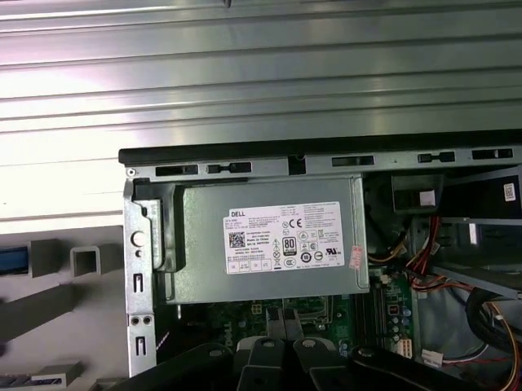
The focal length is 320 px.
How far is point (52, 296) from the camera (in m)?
0.325
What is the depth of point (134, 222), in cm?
19.7
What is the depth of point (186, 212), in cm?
21.1
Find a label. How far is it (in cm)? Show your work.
Pixel: (281, 238)
Edge pixels: (224, 242), (342, 234)
Size in pixels = √((342 - 224)² + (242 - 234)²) = 118 px
Actual size ≈ 7.8 cm
Depth = focal length × actual size / size in pixels = 320 × 7.8 / 118 = 21.2 cm
